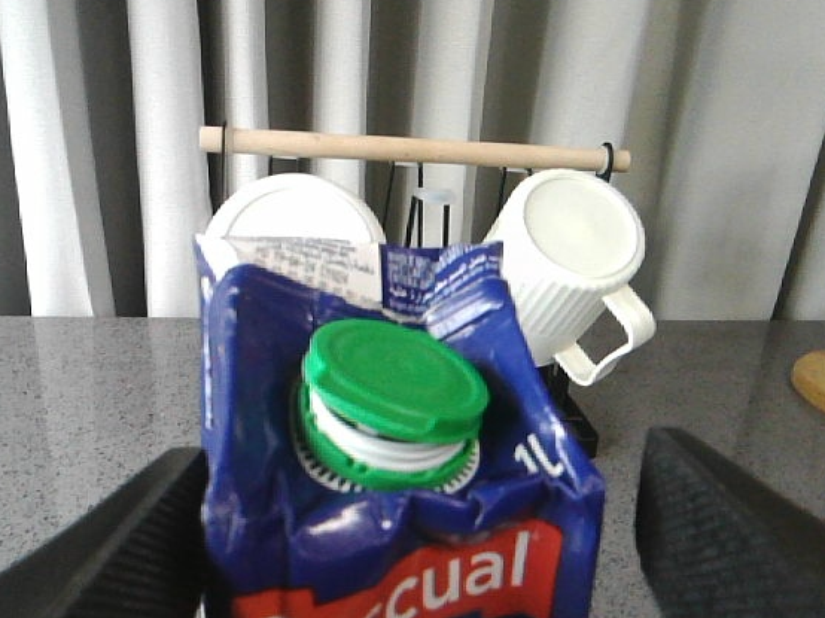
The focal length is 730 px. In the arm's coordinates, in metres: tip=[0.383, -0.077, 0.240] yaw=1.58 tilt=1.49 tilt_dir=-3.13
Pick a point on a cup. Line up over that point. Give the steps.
Cup: pixel (566, 227)
Going straight down, the gripper lands at: (436, 513)
Gap right in the image ~ 0.072 m
Gap up in the image ~ 0.267 m
Image right, in the arm's axes = (cos(yaw), sin(yaw)) = (cos(1.58), sin(1.58)) = (-0.009, 1.000)
Image up, in the arm's axes = (-sin(yaw), cos(yaw)) = (-1.000, -0.009)
Move = gap right * image right + gap up * image up = 0.072 * (-0.009, 1.000) + 0.267 * (-1.000, -0.009) = (-0.268, 0.070) m
Goal = tip + move = (0.383, -0.077) + (-0.268, 0.070) = (0.115, -0.007) m
Distance to move = sqrt((-0.268)**2 + 0.070**2) = 0.277 m
Lined up already (within 0.02 m)? 0.277 >= 0.02, so no
